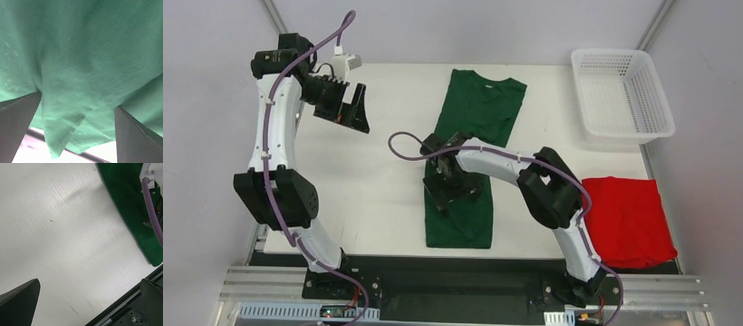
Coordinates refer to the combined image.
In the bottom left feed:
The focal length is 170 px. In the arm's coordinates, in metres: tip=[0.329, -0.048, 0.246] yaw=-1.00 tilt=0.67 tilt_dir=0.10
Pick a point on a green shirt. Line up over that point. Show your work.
Green shirt: at (125, 195)
Where the gripper would land: (52, 240)
Error right in the image ~ 0.159 m
Error up in the image ~ 0.093 m
Image right, in the arm's axes = (cos(yaw), sin(yaw)) = (cos(-1.00), sin(-1.00)) = (0.540, -0.841)
Image up, in the arm's axes = (-sin(yaw), cos(yaw)) = (0.841, 0.540)
Move = error right * image right + error up * image up = 0.159 * (0.540, -0.841) + 0.093 * (0.841, 0.540) = (0.164, -0.083) m
Goal = tip + move = (0.329, -0.048) + (0.164, -0.083) = (0.493, -0.131) m
Length of the move = sqrt(0.164**2 + (-0.083)**2) = 0.184 m
Lined up to begin with (within 0.02 m)? 0.184 >= 0.02, so no
